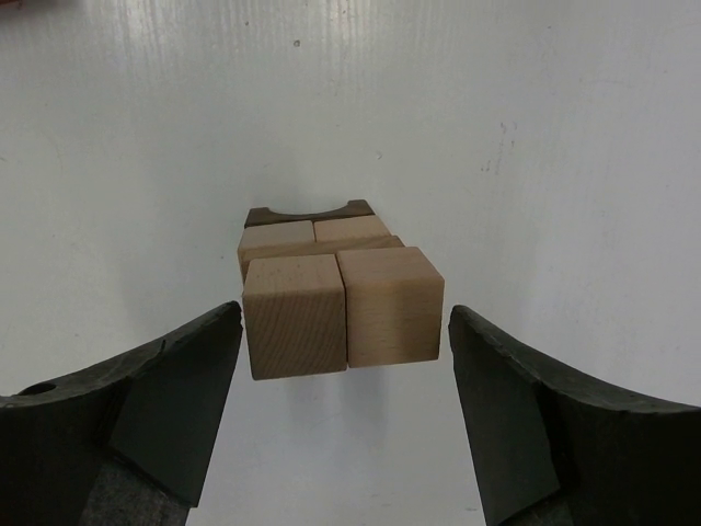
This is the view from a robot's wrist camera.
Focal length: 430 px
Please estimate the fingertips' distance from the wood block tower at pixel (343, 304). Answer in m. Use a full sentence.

Measured at the fingertips, my distance to the wood block tower at pixel (343, 304) is 0.023 m.

